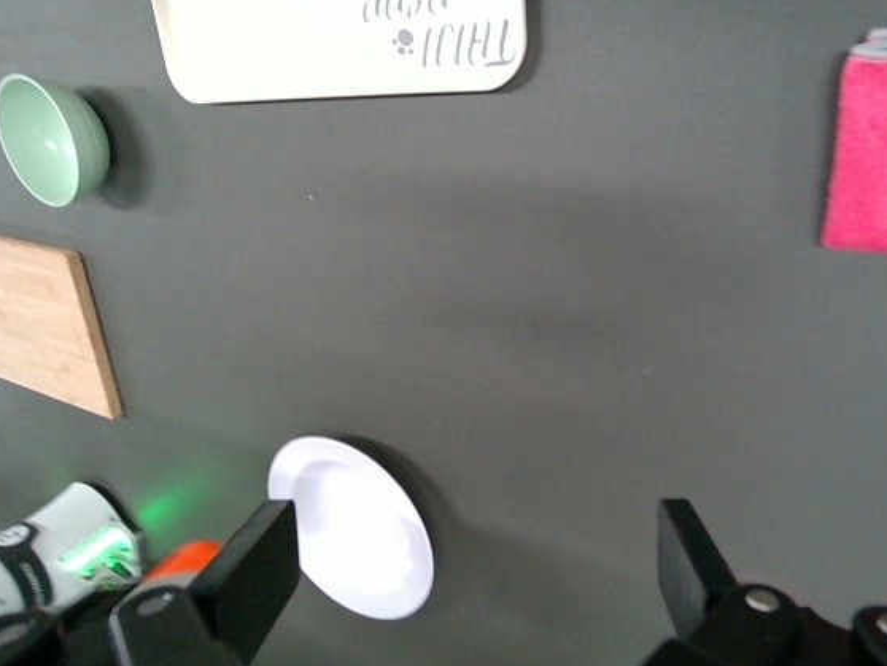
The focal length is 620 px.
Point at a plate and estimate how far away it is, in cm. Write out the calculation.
Pixel: (363, 536)
Opposite edges: (314, 438), (394, 619)
Size in the image = √((394 − 314)² + (619 − 438)²) = 198 px
Real size ≈ 21.6 cm
Distance from the camera = focal length × real size ÷ size in the image = 620 × 21.6 ÷ 198 = 67.6 cm
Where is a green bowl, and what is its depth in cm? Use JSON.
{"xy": [51, 134], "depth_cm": 68.0}
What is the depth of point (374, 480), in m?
0.619
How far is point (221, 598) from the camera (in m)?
0.115
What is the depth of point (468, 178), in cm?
48.9
